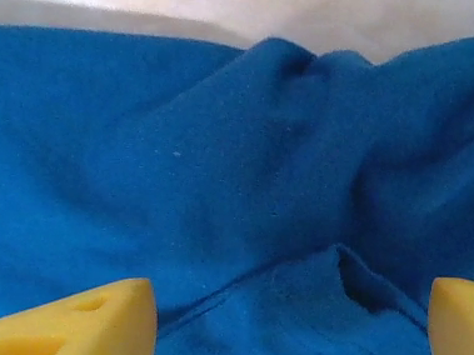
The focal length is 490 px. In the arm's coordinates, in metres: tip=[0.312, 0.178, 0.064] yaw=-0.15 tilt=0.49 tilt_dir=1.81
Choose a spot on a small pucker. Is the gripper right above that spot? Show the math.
Small pucker: at (302, 63)
Where the gripper would land: (314, 262)
Error right in the image ≈ -0.004 m
Error up in the image ≈ 0.049 m
Image right, in the arm's axes = (cos(yaw), sin(yaw)) = (cos(-0.15), sin(-0.15)) = (0.989, -0.149)
Image up, in the arm's axes = (-sin(yaw), cos(yaw)) = (0.149, 0.989)
Move = error right * image right + error up * image up = -0.004 * (0.989, -0.149) + 0.049 * (0.149, 0.989) = (0.003, 0.049) m
New position = tip + move = (0.312, 0.178) + (0.003, 0.049) = (0.315, 0.227) m
Distance to move = sqrt(0.003^2 + 0.049^2) = 0.049 m
Lined up (within 0.02 m)? 0.049 >= 0.02, so no
